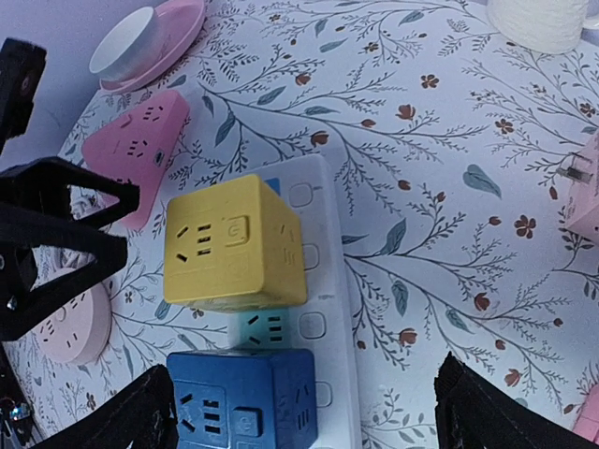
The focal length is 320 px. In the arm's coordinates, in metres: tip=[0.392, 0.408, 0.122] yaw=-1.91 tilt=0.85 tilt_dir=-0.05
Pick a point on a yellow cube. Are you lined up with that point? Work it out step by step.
Yellow cube: pixel (234, 256)
Going straight down, the gripper lands at: (352, 363)
Offset right in the image ≈ -0.039 m
Offset up in the image ≈ 0.053 m
Image right, in the arm's axes = (cos(yaw), sin(yaw)) = (cos(-1.91), sin(-1.91)) = (-0.333, -0.943)
Image up, in the arm's axes = (-sin(yaw), cos(yaw)) = (0.943, -0.333)
Move = offset right · image right + offset up · image up = -0.039 · (-0.333, -0.943) + 0.053 · (0.943, -0.333) = (0.063, 0.019) m
Target = tip + move = (0.392, 0.408) + (0.063, 0.019) = (0.455, 0.427) m
Length of the move = √(0.063² + 0.019²) = 0.066 m
Lined up (within 0.02 m)? 0.066 ≥ 0.02, so no
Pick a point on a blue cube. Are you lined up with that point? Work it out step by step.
Blue cube: pixel (241, 399)
Going straight down, the gripper lands at: (352, 363)
Offset right in the image ≈ -0.036 m
Offset up in the image ≈ -0.012 m
Image right, in the arm's axes = (cos(yaw), sin(yaw)) = (cos(-1.91), sin(-1.91)) = (-0.333, -0.943)
Image up, in the arm's axes = (-sin(yaw), cos(yaw)) = (0.943, -0.333)
Move = offset right · image right + offset up · image up = -0.036 · (-0.333, -0.943) + (-0.012) · (0.943, -0.333) = (0.001, 0.038) m
Target = tip + move = (0.392, 0.408) + (0.001, 0.038) = (0.393, 0.446) m
Length of the move = √(0.001² + 0.038²) = 0.038 m
Lined up (within 0.02 m)? 0.038 ≥ 0.02, so no
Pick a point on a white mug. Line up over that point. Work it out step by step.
White mug: pixel (544, 25)
Going straight down, the gripper lands at: (352, 363)
Offset right in the image ≈ 0.199 m
Offset up in the image ≈ 0.232 m
Image right, in the arm's axes = (cos(yaw), sin(yaw)) = (cos(-1.91), sin(-1.91)) = (-0.333, -0.943)
Image up, in the arm's axes = (-sin(yaw), cos(yaw)) = (0.943, -0.333)
Move = offset right · image right + offset up · image up = 0.199 · (-0.333, -0.943) + 0.232 · (0.943, -0.333) = (0.153, -0.265) m
Target = tip + move = (0.392, 0.408) + (0.153, -0.265) = (0.545, 0.143) m
Length of the move = √(0.153² + (-0.265)²) = 0.306 m
Lined up before moving (within 0.02 m)? 0.306 ≥ 0.02, so no
